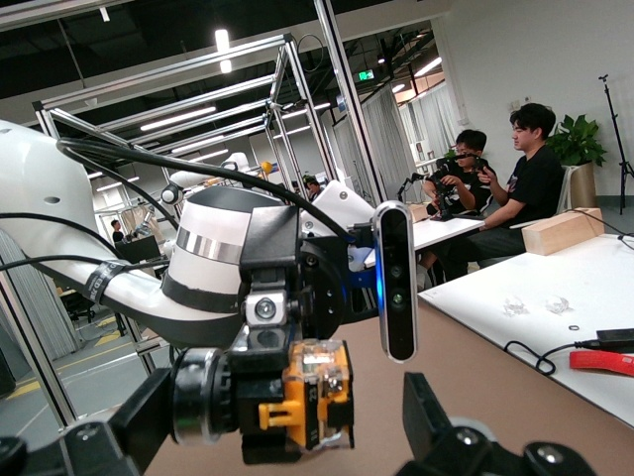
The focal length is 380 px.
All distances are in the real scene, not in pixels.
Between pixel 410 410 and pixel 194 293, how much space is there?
9.23 inches

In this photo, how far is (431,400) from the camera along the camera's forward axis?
12.3 cm

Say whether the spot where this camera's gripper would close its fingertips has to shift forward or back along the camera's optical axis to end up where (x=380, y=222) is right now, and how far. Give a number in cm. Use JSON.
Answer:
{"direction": "forward", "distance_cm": 5.4}

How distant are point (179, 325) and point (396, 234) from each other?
222 mm

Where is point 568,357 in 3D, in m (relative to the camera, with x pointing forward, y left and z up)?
(0.802, -0.525, -0.249)

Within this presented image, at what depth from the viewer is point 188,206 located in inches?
12.75

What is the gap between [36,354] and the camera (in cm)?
101.9

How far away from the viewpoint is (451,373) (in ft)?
2.836

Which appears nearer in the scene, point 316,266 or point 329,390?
point 329,390

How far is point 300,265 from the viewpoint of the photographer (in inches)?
7.77

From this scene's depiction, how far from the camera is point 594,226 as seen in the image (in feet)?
4.765

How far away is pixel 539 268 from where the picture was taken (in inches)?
51.89

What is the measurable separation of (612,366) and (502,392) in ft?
0.679

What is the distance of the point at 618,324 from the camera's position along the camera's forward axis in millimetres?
865

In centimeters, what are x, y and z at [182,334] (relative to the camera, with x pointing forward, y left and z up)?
(34.0, 12.2, -8.5)

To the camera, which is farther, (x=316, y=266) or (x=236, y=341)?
(x=316, y=266)

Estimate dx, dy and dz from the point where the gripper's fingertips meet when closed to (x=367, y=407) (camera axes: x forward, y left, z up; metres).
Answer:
(0.673, -0.115, -0.307)

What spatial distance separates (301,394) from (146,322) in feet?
0.858

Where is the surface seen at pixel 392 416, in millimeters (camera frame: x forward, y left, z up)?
(779, -150, -362)

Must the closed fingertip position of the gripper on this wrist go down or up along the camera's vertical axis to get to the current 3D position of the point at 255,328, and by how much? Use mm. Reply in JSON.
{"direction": "up", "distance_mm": 23}

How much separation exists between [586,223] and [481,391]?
3.393ft

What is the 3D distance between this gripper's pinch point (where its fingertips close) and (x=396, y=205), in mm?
109

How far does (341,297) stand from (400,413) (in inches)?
25.06

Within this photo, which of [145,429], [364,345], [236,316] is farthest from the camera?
[364,345]

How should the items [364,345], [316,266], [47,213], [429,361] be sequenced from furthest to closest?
[364,345], [429,361], [47,213], [316,266]

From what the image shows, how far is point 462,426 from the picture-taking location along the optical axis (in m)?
0.108

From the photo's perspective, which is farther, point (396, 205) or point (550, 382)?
point (550, 382)
